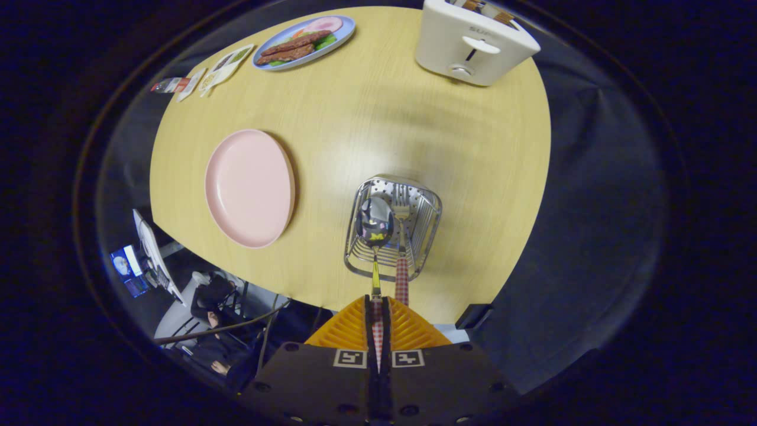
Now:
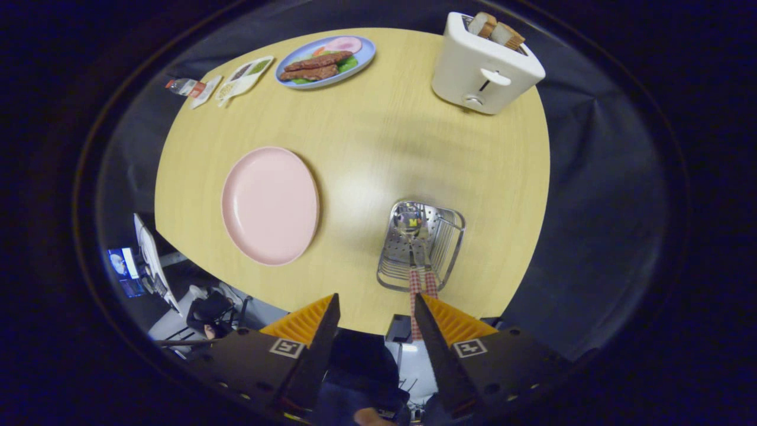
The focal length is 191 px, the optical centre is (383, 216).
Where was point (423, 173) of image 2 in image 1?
[404, 146]
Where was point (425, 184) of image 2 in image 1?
[407, 156]
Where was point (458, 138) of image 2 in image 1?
[444, 108]
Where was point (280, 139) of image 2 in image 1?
[257, 121]
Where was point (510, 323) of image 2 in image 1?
[501, 309]
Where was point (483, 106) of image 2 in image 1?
[473, 77]
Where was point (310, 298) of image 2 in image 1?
[295, 278]
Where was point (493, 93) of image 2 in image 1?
[482, 63]
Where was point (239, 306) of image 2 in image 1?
[241, 289]
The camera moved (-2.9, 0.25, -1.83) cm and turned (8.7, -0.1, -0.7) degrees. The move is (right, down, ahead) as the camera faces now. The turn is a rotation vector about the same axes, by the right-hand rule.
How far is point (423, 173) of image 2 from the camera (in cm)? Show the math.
Match in image 1: (404, 146)
Lens distortion: too large to triangulate
Depth: about 27.1 cm
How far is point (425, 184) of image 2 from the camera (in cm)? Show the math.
Match in image 1: (407, 156)
Lens distortion: too large to triangulate
Depth: about 27.3 cm
